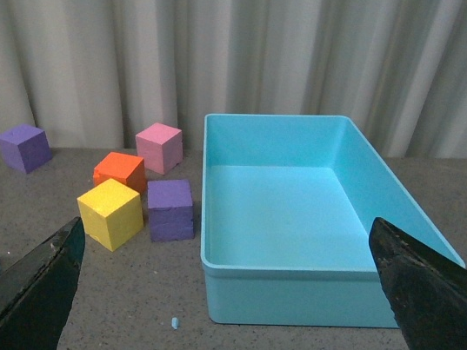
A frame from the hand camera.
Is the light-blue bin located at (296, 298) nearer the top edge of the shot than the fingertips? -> No
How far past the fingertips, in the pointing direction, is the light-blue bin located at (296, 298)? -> 5.5 inches
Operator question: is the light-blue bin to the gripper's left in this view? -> No
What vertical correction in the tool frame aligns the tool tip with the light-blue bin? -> Down: 8.6 inches
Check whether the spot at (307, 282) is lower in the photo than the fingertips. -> Yes
